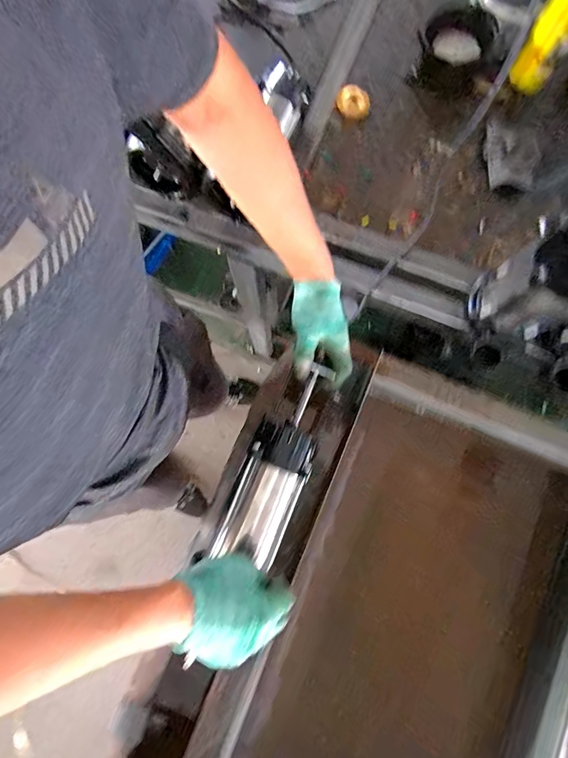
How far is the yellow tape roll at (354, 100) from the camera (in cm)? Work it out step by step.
Edges: (352, 84), (352, 120)
Physical size ≈ 6.6 cm
Apparent size = 120 - 84 = 36 px
Focal length ≈ 390 px
Depth = focal length * physical size / apparent size = 390 * 6.6 / 36 = 71.5 cm
